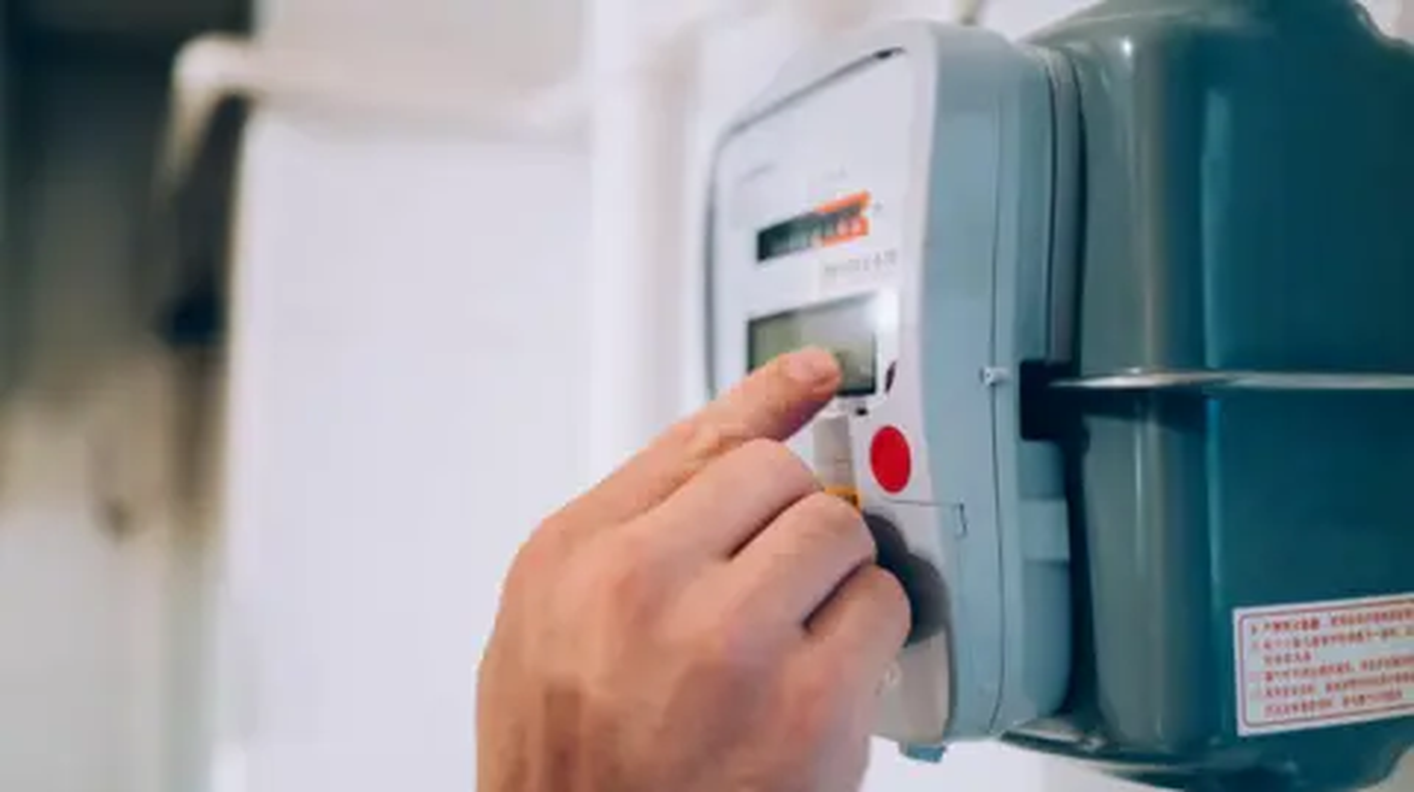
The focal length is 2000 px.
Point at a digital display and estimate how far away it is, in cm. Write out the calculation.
Position in the image: (829, 337)
Endpoints: (749, 331), (876, 345)
Apparent size = sqrt((876 - 749)^2 + (345 - 331)^2) = 128 px
Real size: about 3.4 cm
Depth = focal length * real size / apparent size = 2000 * 3.4 / 128 = 53.1 cm
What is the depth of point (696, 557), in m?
0.482
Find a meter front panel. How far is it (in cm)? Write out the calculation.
Position in the image: (846, 307)
Endpoints: (799, 95), (917, 737)
Apparent size = sqrt((917 - 799)^2 + (737 - 95)^2) = 653 px
Real size: about 17.5 cm
Depth = focal length * real size / apparent size = 2000 * 17.5 / 653 = 53.6 cm
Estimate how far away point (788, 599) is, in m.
0.477
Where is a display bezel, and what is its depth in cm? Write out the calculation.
Position in the image: (823, 310)
Endpoints: (746, 328), (879, 343)
Apparent size = sqrt((879 - 746)^2 + (343 - 328)^2) = 134 px
Real size: about 3.5 cm
Depth = focal length * real size / apparent size = 2000 * 3.5 / 134 = 52.2 cm
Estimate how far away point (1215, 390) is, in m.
0.481
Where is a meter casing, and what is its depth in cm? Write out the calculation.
Position in the image: (932, 334)
Endpoints: (873, 33), (1003, 728)
Apparent size = sqrt((1003 - 873)^2 + (728 - 33)^2) = 707 px
Real size: about 17.9 cm
Depth = focal length * real size / apparent size = 2000 * 17.9 / 707 = 50.6 cm
